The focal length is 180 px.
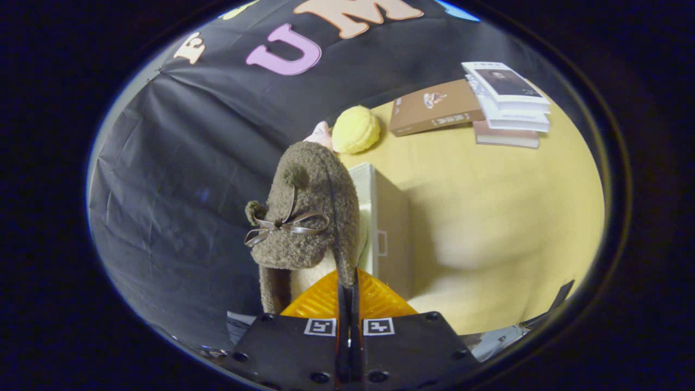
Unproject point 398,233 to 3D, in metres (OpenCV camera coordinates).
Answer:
(0.079, 0.061, 0.298)

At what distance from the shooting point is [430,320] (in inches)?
2.33

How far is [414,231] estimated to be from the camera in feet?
1.232

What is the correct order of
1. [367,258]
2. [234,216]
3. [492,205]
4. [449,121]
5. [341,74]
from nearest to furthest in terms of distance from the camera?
[367,258]
[492,205]
[449,121]
[341,74]
[234,216]

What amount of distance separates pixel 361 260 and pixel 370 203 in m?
0.091

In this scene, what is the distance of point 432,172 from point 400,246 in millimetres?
229

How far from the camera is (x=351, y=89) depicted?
67.7 centimetres

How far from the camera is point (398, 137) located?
498mm

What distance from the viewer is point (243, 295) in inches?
28.09

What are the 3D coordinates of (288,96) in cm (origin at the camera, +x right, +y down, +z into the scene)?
(-32.6, -61.4, 70.4)

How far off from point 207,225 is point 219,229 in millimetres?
73

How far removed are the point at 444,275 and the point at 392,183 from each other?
0.768 ft

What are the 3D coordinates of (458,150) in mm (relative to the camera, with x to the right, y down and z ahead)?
(263, -148, 370)

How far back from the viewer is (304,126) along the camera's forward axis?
0.909 meters

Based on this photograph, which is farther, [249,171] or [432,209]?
[249,171]

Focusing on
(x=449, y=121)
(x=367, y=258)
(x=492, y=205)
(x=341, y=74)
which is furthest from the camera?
(x=341, y=74)

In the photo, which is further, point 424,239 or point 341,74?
point 341,74

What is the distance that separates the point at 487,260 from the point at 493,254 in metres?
0.017

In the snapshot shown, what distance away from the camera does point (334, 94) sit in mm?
711

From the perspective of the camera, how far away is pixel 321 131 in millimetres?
686

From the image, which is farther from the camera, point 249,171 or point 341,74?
point 249,171

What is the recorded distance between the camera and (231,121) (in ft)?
2.392

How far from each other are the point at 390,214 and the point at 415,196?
0.506 ft
